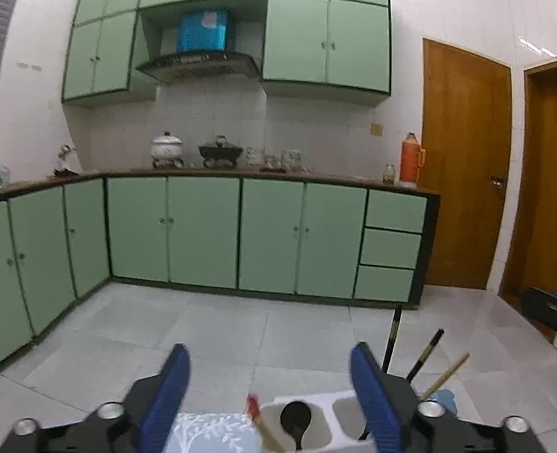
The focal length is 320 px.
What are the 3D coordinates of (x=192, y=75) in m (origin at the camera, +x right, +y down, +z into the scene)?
(-0.616, -1.128, 2.064)

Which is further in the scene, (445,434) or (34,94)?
(34,94)

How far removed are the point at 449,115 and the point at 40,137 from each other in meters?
3.055

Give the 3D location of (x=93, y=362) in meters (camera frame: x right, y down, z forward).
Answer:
(-0.845, 0.595, 1.146)

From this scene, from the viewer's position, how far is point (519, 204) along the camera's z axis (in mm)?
2076

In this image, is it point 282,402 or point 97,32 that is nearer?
point 282,402

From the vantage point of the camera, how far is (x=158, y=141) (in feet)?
6.580

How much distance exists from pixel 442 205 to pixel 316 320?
56.17 inches

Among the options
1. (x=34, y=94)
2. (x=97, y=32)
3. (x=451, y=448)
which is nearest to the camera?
(x=451, y=448)

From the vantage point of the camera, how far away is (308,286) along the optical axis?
75.89 inches

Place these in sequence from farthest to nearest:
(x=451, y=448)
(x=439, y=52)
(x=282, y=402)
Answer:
(x=439, y=52) > (x=282, y=402) > (x=451, y=448)

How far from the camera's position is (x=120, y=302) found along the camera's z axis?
1.747m

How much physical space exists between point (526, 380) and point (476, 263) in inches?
54.80

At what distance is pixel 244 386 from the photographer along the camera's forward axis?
115.5cm

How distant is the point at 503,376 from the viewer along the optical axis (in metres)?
1.181

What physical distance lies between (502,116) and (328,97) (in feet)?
5.103

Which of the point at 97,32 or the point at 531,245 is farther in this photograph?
the point at 531,245

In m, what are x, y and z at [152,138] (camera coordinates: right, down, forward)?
(-1.001, -0.735, 2.332)

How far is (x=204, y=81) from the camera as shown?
2.224 meters

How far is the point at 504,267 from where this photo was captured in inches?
87.32

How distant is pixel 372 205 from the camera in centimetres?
179.0

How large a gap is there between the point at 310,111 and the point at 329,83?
48.1 cm

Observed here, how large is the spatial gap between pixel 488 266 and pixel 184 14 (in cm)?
318.6
